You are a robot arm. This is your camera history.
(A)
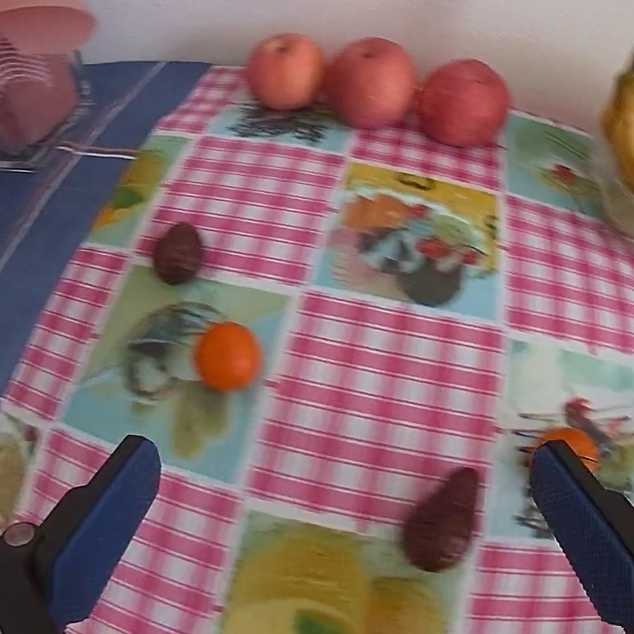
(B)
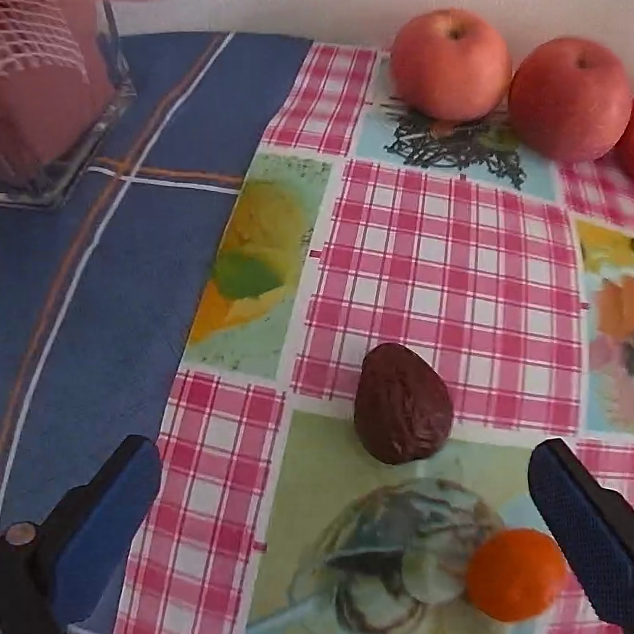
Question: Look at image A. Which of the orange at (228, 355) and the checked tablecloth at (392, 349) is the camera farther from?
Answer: The checked tablecloth.

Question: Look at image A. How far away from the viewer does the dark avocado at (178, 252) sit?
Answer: 24.3 cm.

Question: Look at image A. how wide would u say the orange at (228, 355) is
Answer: 3.6 cm.

